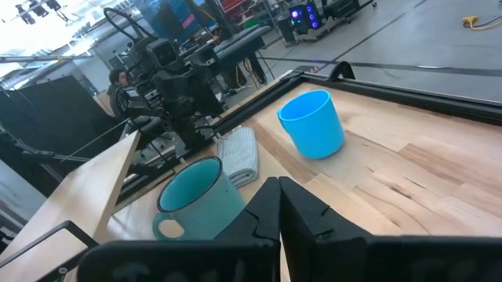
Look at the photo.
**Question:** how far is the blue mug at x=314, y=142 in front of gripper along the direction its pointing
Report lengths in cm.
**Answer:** Close to 27.9 cm.

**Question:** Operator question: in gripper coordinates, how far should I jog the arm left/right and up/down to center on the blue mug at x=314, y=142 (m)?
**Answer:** Move 0.088 m right and 0.084 m down.

